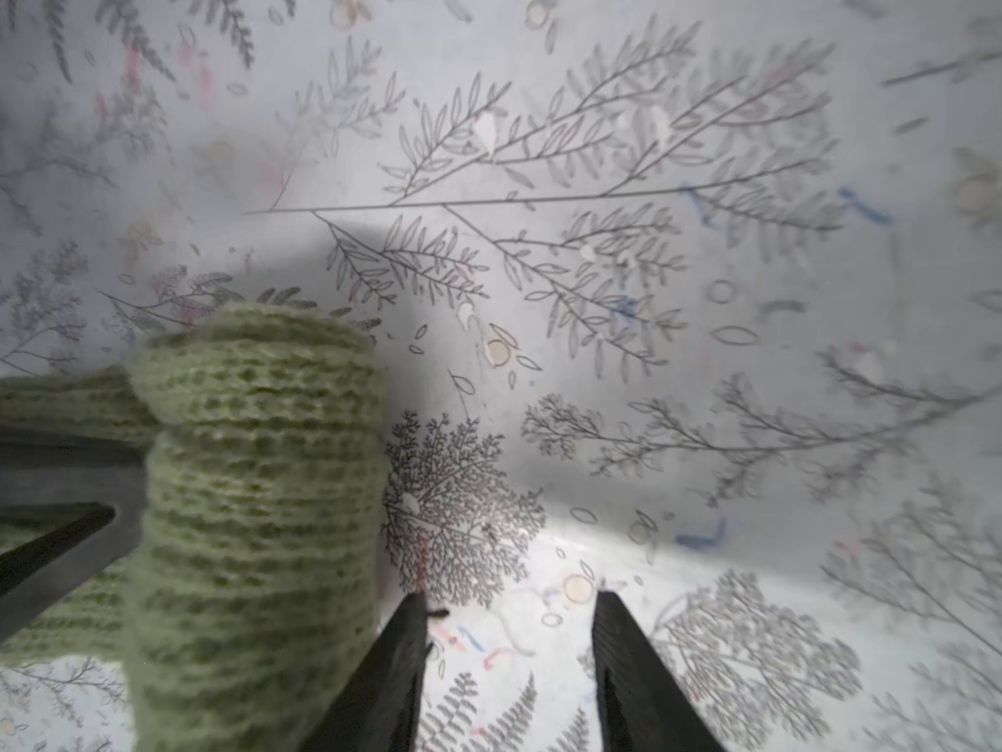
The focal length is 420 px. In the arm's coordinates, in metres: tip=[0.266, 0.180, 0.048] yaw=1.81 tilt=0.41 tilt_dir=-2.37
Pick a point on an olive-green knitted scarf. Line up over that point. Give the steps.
Olive-green knitted scarf: pixel (233, 615)
Spot straight below the gripper: (537, 538)
Error right in the picture ~ -0.059 m
Error up in the picture ~ 0.001 m
Picture right, in the arm's axes = (cos(yaw), sin(yaw)) = (cos(1.81), sin(1.81)) = (-0.237, 0.972)
Picture up, in the arm's axes = (-sin(yaw), cos(yaw)) = (-0.972, -0.237)
Move = error right * picture right + error up * picture up = -0.059 * (-0.237, 0.972) + 0.001 * (-0.972, -0.237) = (0.013, -0.058) m
Goal = tip + move = (0.266, 0.180) + (0.013, -0.058) = (0.279, 0.122) m
Distance to move = sqrt(0.013**2 + (-0.058)**2) = 0.059 m
Lined up already (within 0.02 m)? 0.059 >= 0.02, so no
